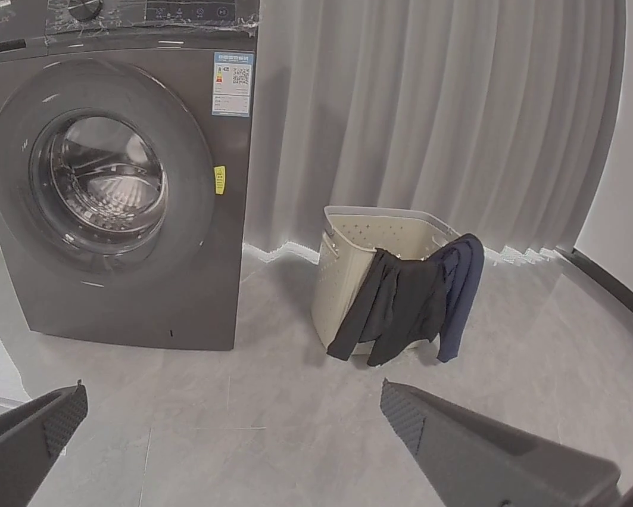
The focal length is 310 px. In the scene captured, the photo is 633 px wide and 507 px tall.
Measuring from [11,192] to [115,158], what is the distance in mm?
243

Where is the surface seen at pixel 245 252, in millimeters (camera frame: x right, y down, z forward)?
(-299, -4, 1307)

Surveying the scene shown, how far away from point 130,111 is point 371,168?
0.982m

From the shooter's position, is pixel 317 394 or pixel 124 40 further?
pixel 317 394

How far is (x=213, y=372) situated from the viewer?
751mm

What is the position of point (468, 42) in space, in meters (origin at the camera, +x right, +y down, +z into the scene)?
(0.678, -0.836, 1.107)

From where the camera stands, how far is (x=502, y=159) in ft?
4.614

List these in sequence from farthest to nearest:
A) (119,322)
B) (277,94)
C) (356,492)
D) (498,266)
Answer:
(498,266)
(277,94)
(119,322)
(356,492)

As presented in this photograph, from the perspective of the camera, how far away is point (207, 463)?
21.40 inches

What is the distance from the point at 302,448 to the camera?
2.072ft

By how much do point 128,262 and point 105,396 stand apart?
339 millimetres

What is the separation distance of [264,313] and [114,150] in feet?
2.193

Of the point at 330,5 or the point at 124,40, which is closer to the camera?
the point at 124,40

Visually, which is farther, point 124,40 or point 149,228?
point 149,228

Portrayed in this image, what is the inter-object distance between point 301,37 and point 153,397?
1.172 m

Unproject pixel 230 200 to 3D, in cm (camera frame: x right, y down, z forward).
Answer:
(-16.7, -10.5, 58.9)

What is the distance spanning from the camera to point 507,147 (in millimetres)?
1376

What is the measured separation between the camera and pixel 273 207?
120.8 cm

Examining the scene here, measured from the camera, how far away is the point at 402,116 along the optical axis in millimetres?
1166

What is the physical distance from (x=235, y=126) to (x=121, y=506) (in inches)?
29.50

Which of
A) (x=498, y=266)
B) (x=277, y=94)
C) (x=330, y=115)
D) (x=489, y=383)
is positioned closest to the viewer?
(x=489, y=383)

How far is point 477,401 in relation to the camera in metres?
0.838

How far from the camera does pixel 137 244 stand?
589 mm
